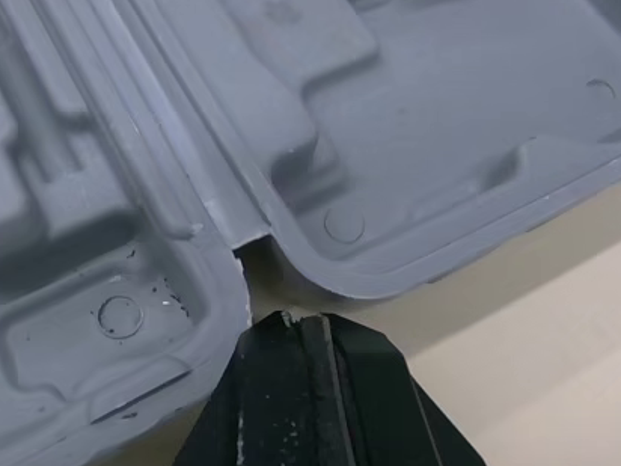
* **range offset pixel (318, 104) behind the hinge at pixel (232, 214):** 3.5 cm.
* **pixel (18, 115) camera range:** 11.2 cm.
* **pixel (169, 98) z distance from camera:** 10.9 cm.
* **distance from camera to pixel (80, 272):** 11.0 cm.
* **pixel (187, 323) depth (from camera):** 10.5 cm.
